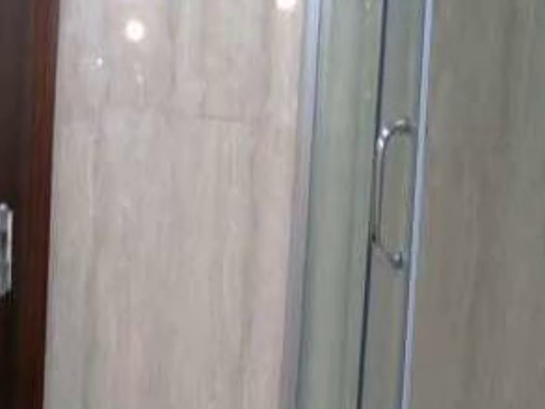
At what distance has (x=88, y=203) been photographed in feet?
4.00

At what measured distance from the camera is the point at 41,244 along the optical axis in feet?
3.88

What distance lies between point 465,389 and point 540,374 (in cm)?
18.1

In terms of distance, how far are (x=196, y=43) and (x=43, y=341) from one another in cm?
55.4

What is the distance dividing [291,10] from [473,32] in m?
0.41

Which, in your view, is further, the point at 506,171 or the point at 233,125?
the point at 506,171

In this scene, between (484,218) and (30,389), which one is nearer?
(30,389)

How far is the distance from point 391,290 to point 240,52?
56.2cm

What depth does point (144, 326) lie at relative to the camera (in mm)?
1241

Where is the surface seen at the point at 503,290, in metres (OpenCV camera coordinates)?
(0.517, 0.147, 1.412)

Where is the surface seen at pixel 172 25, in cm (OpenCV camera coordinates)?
(-20.7, -27.7, 125.9)

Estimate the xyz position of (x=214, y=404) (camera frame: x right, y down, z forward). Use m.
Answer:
(-0.121, 0.318, 1.270)

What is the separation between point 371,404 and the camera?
907 mm

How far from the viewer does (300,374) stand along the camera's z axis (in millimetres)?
1283

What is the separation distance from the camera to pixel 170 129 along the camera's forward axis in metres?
1.25

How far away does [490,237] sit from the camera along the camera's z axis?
1404 millimetres

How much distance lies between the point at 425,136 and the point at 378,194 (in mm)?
88

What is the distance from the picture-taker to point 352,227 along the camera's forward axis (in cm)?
131.7

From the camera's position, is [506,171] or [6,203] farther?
[506,171]

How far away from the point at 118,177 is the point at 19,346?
32.6 centimetres

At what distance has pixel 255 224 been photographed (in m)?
1.29
